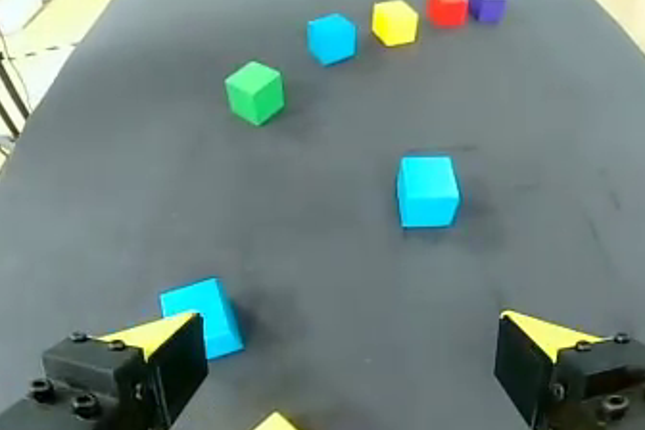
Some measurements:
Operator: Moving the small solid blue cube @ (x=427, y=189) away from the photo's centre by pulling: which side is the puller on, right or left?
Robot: right
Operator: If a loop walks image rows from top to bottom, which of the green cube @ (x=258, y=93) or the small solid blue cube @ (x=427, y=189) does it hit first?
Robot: the green cube
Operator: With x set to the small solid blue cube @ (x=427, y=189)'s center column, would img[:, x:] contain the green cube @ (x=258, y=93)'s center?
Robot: no
